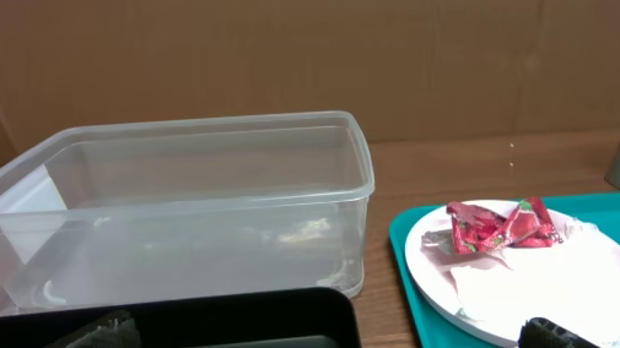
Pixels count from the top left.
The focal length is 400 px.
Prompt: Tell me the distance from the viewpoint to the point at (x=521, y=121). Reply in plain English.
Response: The photo places the point at (x=521, y=121) at a depth of 60.8 cm.

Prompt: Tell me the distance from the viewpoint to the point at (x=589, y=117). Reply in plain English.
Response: The photo places the point at (x=589, y=117) at a depth of 60.6 cm.

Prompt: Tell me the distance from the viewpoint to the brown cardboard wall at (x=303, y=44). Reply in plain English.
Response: The photo places the brown cardboard wall at (x=303, y=44) at a depth of 55.3 cm.

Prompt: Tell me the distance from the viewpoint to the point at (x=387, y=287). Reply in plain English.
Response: The photo places the point at (x=387, y=287) at a depth of 34.0 cm.

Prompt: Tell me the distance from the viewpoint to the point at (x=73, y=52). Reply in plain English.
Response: The photo places the point at (x=73, y=52) at a depth of 55.6 cm.

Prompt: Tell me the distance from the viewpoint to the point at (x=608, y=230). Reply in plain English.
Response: The photo places the point at (x=608, y=230) at a depth of 38.1 cm.

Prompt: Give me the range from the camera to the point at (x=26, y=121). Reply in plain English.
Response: The distance from the camera to the point at (x=26, y=121) is 60.2 cm.

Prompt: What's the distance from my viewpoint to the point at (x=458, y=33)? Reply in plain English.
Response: From the lens, the point at (x=458, y=33) is about 54.7 cm away.

